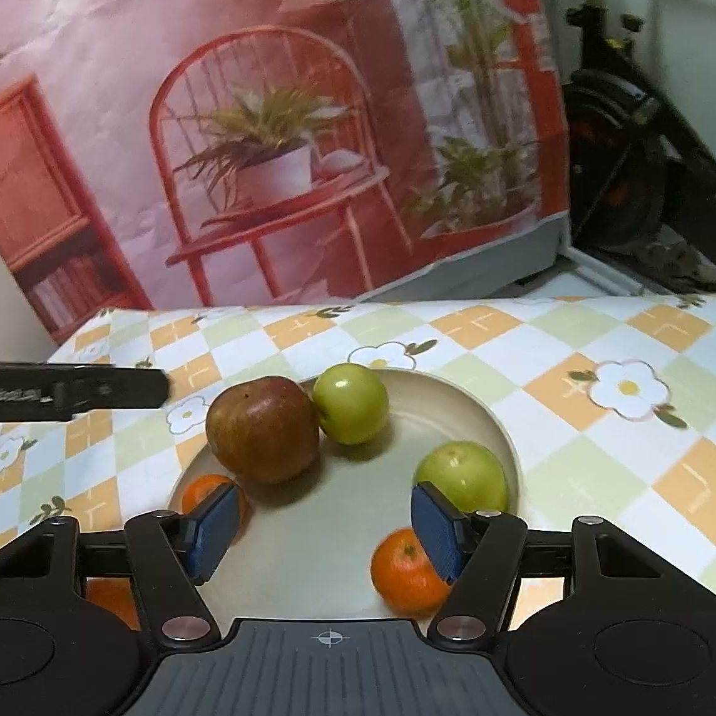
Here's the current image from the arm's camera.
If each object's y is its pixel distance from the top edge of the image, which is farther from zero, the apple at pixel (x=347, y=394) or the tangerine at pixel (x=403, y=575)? The tangerine.
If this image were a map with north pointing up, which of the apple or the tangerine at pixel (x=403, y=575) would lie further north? The apple.
